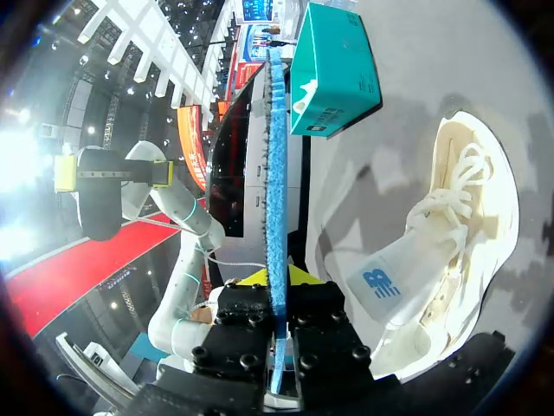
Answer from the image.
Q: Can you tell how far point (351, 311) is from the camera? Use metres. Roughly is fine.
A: 0.39 metres
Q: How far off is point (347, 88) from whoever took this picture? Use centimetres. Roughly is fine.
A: 28 centimetres
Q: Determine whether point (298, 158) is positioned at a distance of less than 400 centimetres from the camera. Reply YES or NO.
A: YES
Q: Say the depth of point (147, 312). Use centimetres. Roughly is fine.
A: 431 centimetres
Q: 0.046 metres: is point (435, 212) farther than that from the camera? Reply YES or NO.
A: YES
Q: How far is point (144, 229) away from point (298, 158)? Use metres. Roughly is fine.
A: 5.57 metres
